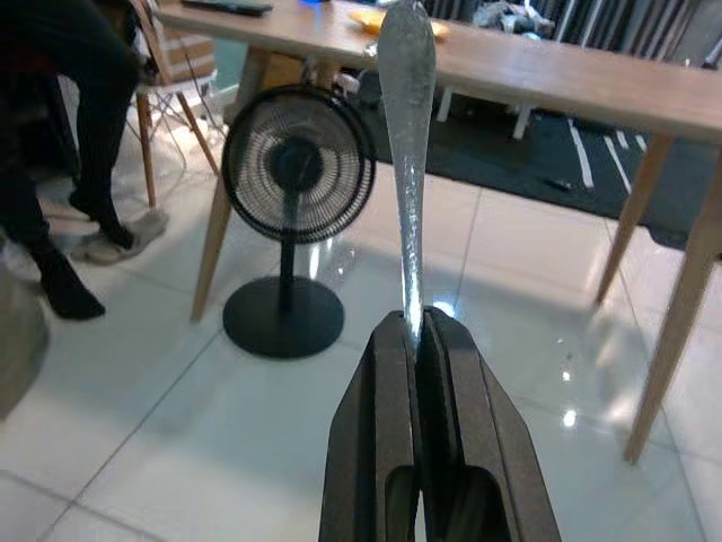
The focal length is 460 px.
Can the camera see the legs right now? yes
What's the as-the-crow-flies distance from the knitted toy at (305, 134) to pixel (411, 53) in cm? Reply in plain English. There isn't a knitted toy in this view.
